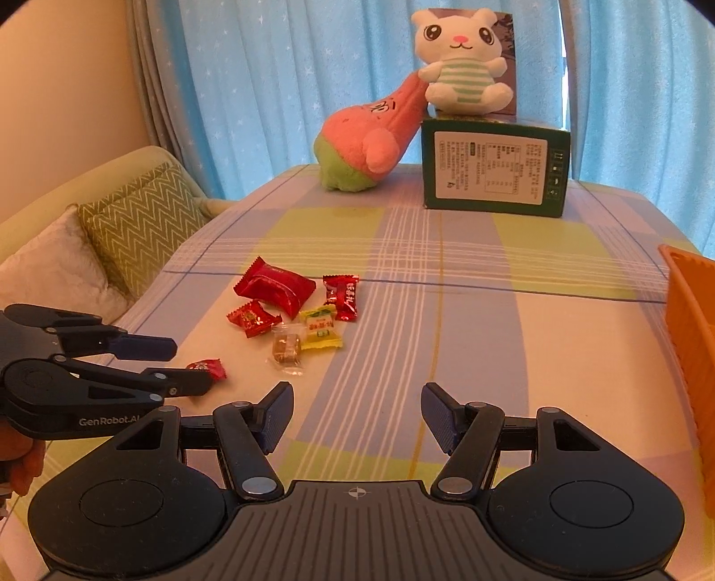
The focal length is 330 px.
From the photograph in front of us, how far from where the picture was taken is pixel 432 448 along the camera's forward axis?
189 mm

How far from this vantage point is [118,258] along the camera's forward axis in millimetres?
871

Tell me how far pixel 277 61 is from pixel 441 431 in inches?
41.12

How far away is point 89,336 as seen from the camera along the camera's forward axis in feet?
0.568

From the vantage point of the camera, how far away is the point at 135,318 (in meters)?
0.325

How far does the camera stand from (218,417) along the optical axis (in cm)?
8.5

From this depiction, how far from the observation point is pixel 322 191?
0.542 m

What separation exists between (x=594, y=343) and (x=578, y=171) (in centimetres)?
54.7

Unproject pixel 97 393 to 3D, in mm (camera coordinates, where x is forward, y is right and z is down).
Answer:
(121, -123, 40)

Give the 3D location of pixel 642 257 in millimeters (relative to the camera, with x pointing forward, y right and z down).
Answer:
(314, 374, -68)

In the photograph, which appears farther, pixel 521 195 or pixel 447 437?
pixel 521 195

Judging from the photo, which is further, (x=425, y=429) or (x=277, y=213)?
(x=277, y=213)

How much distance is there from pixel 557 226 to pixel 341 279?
30.2cm

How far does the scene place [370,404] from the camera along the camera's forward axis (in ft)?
0.723

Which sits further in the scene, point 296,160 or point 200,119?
point 200,119

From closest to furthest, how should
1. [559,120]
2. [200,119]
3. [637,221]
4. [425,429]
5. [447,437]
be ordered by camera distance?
[447,437] → [425,429] → [637,221] → [559,120] → [200,119]

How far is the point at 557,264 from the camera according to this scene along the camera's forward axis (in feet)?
1.047

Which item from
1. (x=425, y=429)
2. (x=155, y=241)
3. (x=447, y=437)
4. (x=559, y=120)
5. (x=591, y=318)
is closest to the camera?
(x=447, y=437)

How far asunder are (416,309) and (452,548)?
25.3cm

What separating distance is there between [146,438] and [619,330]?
1.104 ft

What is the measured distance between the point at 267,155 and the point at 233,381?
38.87 inches

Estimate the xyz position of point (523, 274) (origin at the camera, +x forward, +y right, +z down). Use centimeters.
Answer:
(31.0, 17.1, -3.5)

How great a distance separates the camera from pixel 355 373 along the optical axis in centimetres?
24.3
